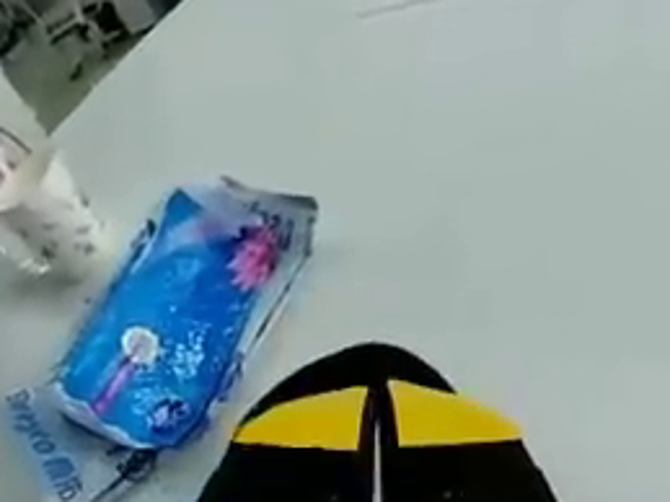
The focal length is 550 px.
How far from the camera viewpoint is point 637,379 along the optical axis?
0.174m

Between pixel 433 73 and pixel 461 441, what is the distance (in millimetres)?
320

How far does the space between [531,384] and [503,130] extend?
157mm

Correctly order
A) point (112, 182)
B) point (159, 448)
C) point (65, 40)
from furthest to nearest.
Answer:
point (65, 40) → point (112, 182) → point (159, 448)

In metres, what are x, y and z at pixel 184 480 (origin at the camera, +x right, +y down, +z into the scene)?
(-0.068, 0.108, 0.230)

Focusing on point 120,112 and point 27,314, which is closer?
point 27,314

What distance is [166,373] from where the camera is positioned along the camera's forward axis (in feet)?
0.843

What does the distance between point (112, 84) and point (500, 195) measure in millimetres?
632

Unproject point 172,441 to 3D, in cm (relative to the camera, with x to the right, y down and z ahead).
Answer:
(-7.5, 9.1, 23.7)

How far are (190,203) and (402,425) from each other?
0.228 metres

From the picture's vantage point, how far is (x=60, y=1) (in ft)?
13.558

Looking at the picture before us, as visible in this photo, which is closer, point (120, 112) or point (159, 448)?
point (159, 448)

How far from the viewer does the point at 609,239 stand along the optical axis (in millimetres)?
216

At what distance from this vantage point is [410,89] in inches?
14.34

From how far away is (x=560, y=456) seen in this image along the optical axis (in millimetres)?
170

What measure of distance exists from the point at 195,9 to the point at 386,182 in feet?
2.147

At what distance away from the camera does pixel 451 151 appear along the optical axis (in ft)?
0.990

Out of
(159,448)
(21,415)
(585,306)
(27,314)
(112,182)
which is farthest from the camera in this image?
(112,182)

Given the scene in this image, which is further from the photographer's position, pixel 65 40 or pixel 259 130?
pixel 65 40

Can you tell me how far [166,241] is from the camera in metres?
0.291

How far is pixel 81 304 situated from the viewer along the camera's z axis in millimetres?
360

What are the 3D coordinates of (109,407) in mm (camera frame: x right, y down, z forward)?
(-109, 80, 245)

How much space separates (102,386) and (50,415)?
0.059m
